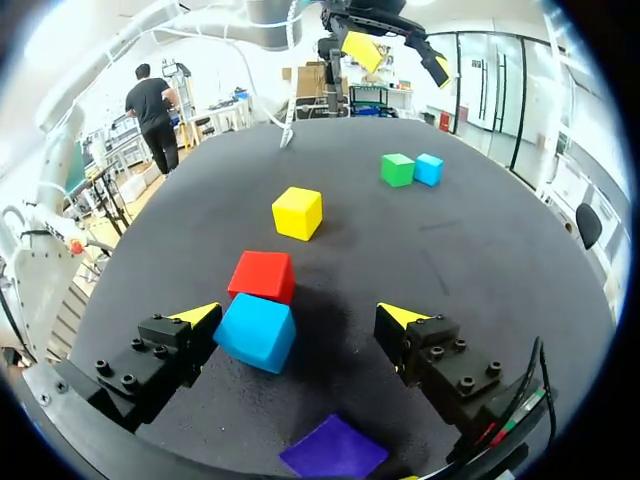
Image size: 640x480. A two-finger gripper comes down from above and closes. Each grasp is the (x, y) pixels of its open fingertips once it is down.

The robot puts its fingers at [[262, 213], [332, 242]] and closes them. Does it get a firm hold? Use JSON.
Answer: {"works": true}

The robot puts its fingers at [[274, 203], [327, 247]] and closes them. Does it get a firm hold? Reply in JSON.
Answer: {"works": true}

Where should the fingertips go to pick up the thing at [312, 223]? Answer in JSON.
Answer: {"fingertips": [[284, 246], [323, 203]]}

